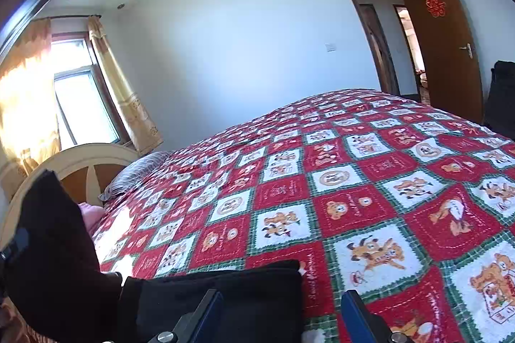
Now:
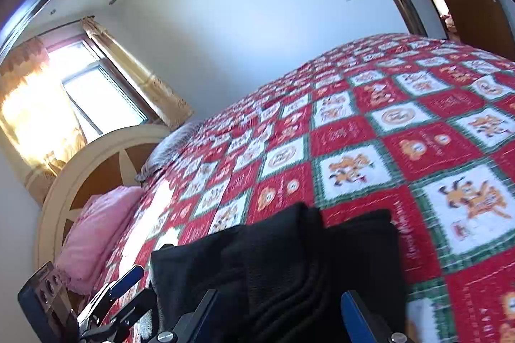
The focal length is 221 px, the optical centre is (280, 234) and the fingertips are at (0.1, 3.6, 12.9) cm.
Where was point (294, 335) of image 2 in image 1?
out of view
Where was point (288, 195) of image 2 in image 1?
[227, 241]
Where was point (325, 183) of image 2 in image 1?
[258, 234]
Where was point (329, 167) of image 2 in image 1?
[264, 220]
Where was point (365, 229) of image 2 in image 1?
[276, 274]
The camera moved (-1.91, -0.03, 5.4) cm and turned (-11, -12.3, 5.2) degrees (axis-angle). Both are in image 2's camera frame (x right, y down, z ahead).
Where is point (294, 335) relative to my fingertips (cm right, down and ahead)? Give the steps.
Match in image 1: out of view, so can't triangulate
Estimated depth ≈ 12.0 cm
Right of the camera ≈ 0.8 cm
Down from the camera ≈ 5.9 cm
From the fingertips = (right, down, depth) − fingertips = (0.8, 5.9, 12.0) − (0.1, 3.6, 12.9) = (0.7, 2.3, -0.9) cm
If I closed now, would that point be between the fingertips? no
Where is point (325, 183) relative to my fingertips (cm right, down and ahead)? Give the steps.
Match in image 1: (258, 234)
Lens distortion: too large to triangulate
Estimated depth ≈ 23.8 cm
Right of the camera ≈ 5.0 cm
Down from the camera ≈ -5.7 cm
From the fingertips = (right, down, depth) − fingertips = (5.0, -5.7, 23.8) − (0.1, 3.6, 12.9) = (4.9, -9.3, 10.9) cm
If I closed now, would that point be between the fingertips? no
